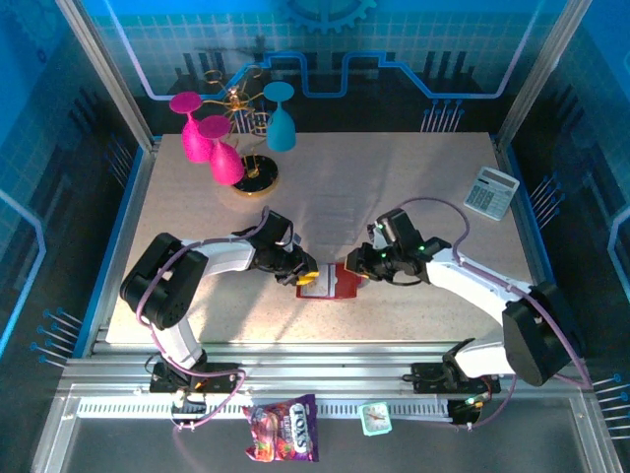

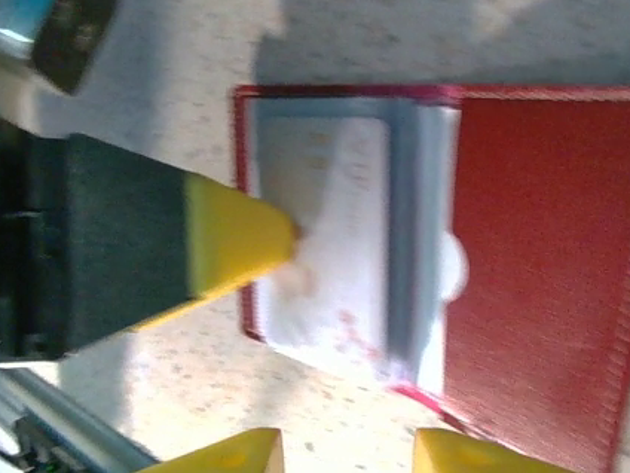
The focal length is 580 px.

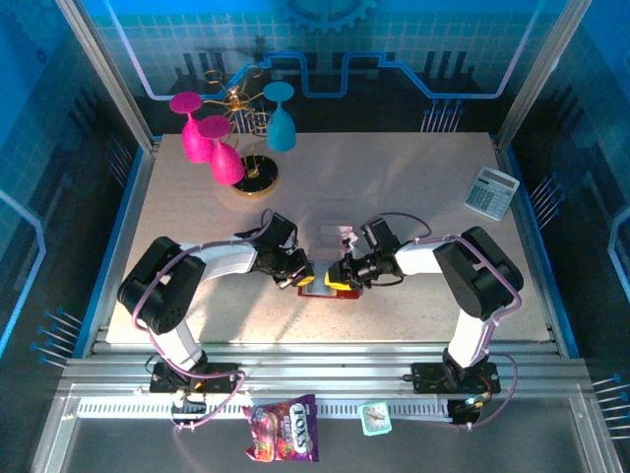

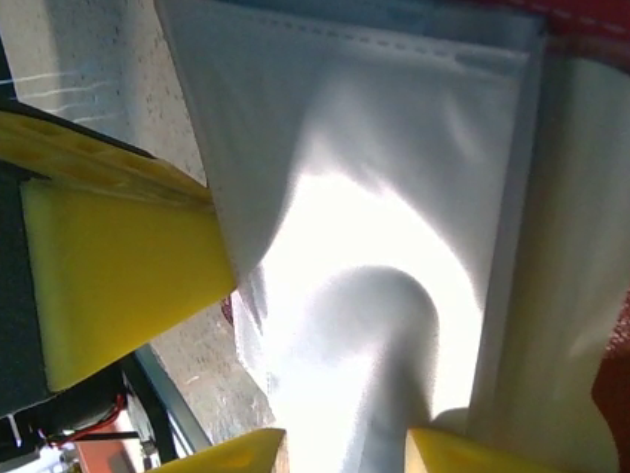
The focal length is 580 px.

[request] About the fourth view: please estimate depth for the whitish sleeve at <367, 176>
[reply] 82 millimetres
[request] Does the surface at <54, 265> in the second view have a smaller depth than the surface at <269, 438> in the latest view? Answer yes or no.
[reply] no
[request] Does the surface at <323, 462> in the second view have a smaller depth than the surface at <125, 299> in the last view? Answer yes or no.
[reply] no
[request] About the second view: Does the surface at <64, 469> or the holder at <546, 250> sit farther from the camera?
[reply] the surface at <64, 469>
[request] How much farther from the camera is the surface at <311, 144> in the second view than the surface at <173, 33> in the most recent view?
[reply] 88 millimetres
